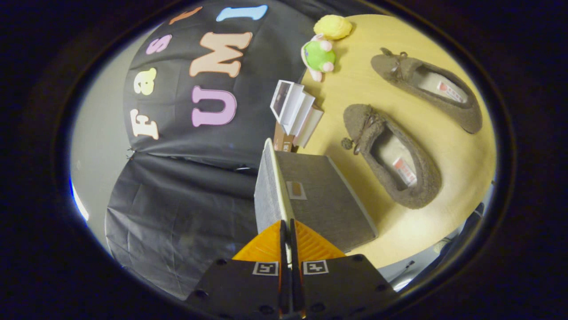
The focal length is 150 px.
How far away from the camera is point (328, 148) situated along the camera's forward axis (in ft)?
1.329

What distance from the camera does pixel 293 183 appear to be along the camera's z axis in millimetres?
239

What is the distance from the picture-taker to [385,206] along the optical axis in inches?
8.31

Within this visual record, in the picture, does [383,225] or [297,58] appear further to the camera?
[297,58]

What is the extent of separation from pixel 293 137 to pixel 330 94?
0.752 feet

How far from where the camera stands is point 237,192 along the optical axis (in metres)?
0.929

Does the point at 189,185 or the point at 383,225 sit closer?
the point at 383,225

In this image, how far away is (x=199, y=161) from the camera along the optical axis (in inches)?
39.73

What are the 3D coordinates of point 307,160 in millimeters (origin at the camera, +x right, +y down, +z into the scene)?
(44, -13, 318)

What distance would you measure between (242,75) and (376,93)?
755mm

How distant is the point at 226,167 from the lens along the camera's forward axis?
3.583 feet

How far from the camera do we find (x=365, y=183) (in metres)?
0.268

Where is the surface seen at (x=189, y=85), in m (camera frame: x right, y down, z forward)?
(-0.614, -0.575, 0.609)

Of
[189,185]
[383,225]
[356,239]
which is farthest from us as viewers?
[189,185]

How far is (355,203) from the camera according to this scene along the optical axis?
24.2cm

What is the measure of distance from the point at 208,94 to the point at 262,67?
37.6 cm

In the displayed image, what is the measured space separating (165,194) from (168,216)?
0.611 ft
